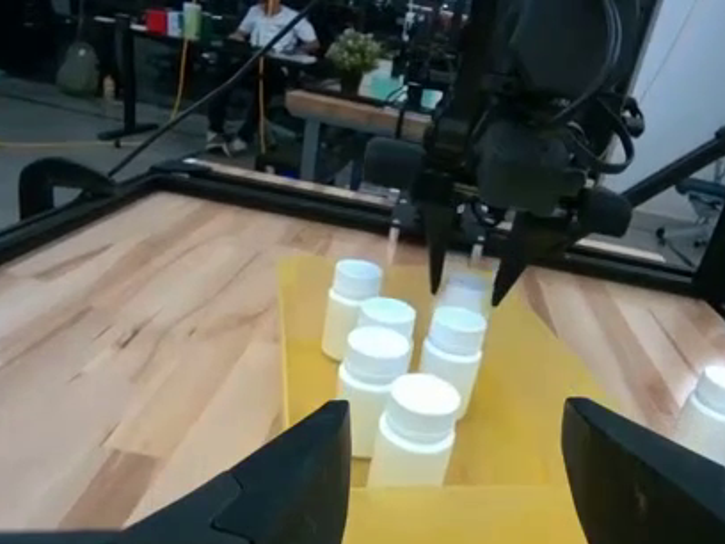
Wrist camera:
If this were one lens of a stereo pair, which would show the smaller disparity between left and right images: the cap at (358, 281) or the bottle at (416, 420)?
(A) the cap (B) the bottle
Answer: A
Taking the top-left corner as the origin, which would have the minimum y pixel coordinate, the bottle at (416, 420) or the cap at (358, 281)?
(A) the bottle (B) the cap
Answer: B
To focus on the cap at (358, 281) instead of the bottle at (416, 420), should a photographer set the lens farther or nearer?
(A) nearer (B) farther
Answer: B
